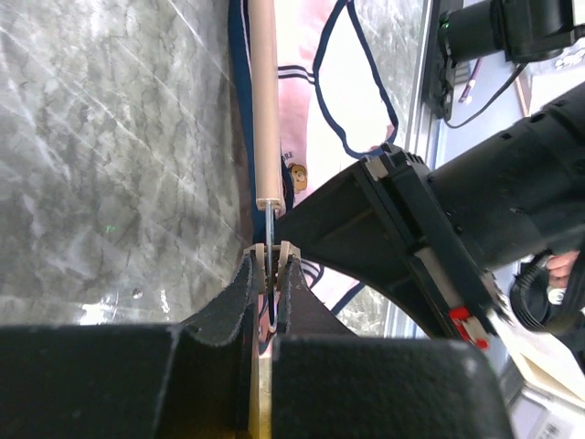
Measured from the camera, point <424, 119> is 0.44 m away.
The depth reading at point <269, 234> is 0.14 m.
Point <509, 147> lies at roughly 0.15 m from the camera.
